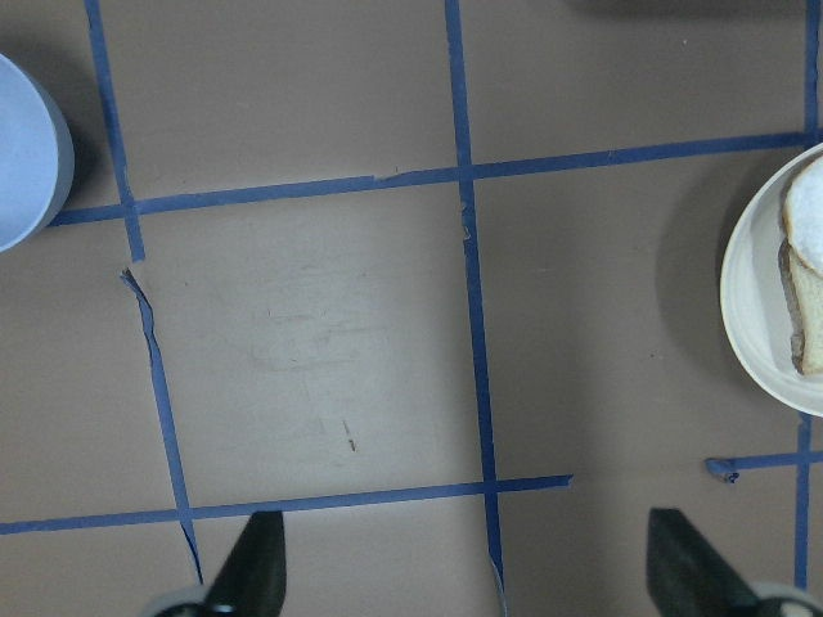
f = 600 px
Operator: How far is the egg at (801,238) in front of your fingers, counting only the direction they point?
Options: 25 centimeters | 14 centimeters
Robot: 25 centimeters
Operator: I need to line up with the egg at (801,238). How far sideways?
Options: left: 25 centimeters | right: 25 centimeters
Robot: right: 25 centimeters
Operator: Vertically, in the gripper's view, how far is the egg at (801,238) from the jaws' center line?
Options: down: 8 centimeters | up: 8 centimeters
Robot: up: 8 centimeters
